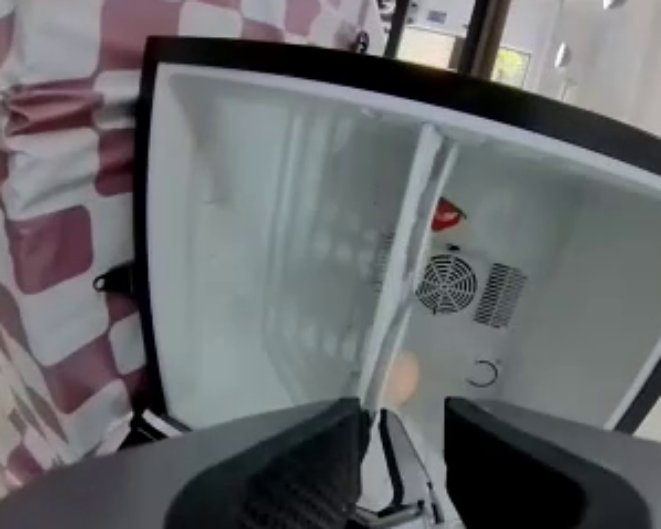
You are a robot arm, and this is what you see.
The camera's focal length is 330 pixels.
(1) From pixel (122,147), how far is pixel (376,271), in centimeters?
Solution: 32.0 cm
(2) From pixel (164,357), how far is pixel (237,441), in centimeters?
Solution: 32.7 cm
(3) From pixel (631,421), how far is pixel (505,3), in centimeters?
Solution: 73.7 cm
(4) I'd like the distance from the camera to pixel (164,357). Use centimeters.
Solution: 35.7 cm
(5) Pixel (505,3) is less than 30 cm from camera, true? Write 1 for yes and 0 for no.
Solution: 0
